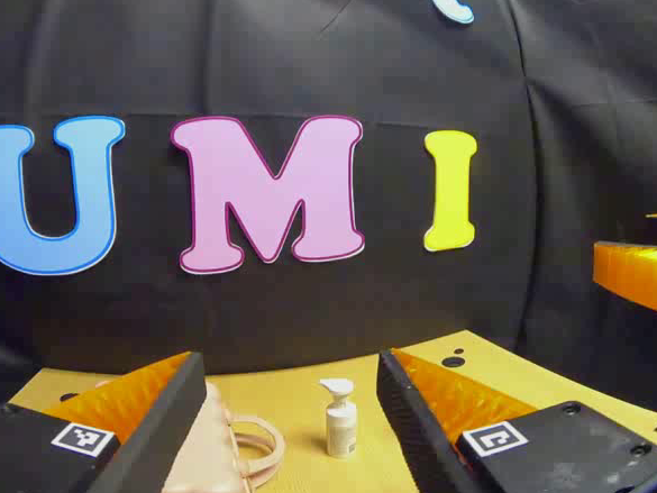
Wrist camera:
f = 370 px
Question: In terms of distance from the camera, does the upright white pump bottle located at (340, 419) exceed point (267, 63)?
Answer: No

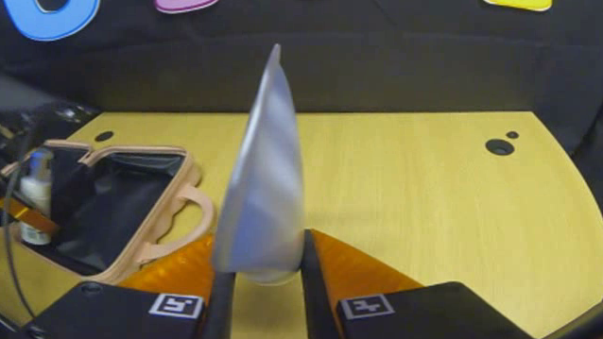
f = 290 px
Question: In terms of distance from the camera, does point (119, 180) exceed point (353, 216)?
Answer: Yes

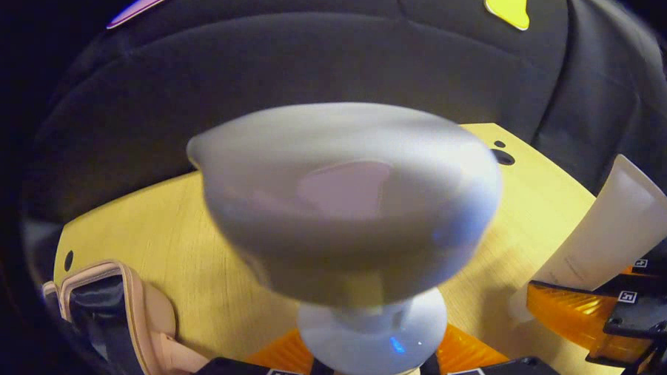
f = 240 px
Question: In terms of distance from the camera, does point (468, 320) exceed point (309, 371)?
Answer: Yes

